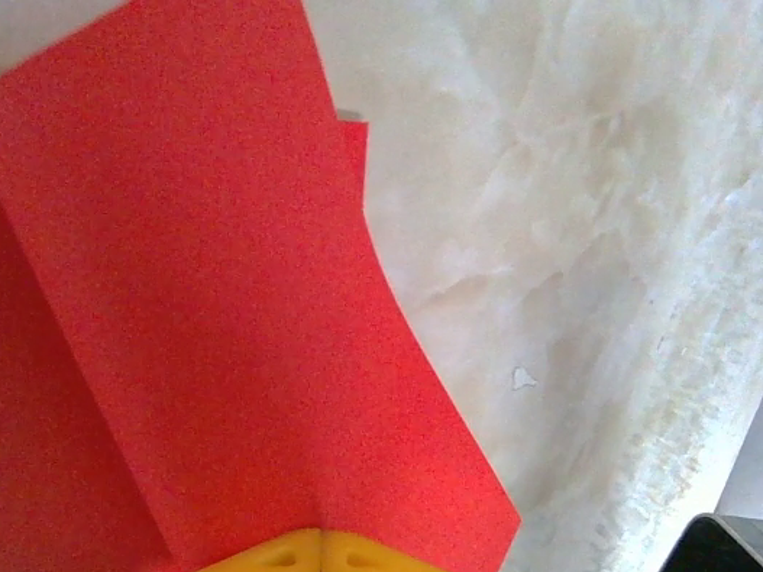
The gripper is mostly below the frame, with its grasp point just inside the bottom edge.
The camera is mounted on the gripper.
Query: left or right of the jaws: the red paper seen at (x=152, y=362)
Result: I'd say left.
